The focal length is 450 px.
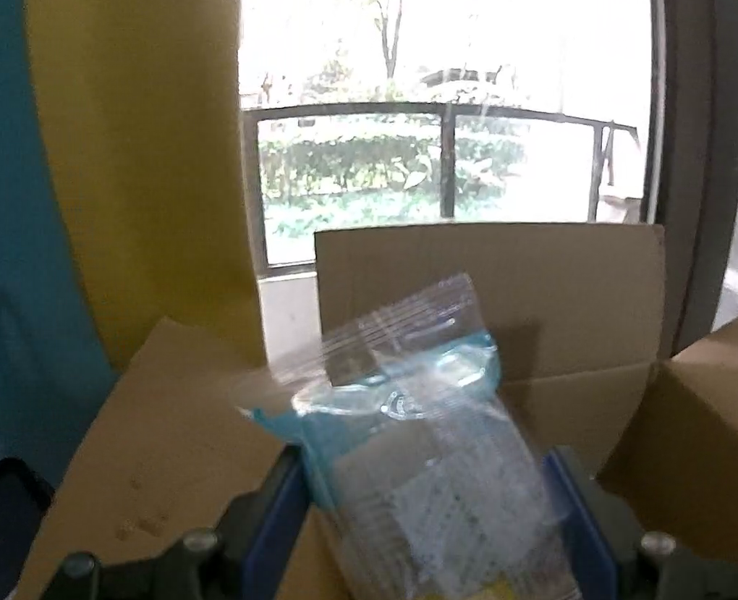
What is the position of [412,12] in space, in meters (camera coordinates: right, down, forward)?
(0.129, -1.128, 1.466)

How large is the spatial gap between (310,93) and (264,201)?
0.439 metres

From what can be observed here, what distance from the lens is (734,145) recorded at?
25.4 centimetres

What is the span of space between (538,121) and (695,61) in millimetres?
1672

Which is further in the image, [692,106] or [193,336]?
[692,106]

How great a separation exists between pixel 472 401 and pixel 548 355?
0.214 m

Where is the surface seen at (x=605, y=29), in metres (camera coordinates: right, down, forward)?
(1.050, -1.323, 1.590)

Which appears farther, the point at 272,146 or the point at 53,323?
the point at 272,146

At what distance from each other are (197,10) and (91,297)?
0.132 m

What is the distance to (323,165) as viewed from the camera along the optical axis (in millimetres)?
1613

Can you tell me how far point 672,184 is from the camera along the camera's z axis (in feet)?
0.976

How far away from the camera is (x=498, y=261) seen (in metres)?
0.283

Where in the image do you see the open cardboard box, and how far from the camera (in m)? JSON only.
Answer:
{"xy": [574, 310], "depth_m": 0.293}

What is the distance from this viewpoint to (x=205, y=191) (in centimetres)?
19.8

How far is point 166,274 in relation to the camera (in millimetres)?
206

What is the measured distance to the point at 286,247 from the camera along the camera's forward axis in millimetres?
1701

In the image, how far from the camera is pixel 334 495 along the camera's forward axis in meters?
0.096

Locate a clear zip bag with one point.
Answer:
(433,440)

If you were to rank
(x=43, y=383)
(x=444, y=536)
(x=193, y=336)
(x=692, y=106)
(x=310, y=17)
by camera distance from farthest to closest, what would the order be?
(x=310, y=17)
(x=692, y=106)
(x=193, y=336)
(x=43, y=383)
(x=444, y=536)
